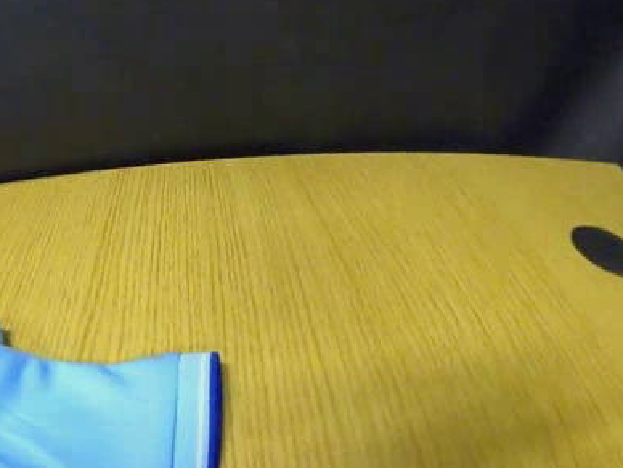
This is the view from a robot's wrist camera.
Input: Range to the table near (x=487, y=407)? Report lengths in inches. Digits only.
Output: 8
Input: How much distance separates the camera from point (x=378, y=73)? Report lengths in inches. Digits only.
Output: 15
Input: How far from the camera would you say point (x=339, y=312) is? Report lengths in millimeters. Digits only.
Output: 247
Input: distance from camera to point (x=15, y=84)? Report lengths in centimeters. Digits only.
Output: 31
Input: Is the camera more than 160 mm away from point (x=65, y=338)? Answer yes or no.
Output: yes
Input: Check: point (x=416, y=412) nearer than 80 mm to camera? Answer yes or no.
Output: no
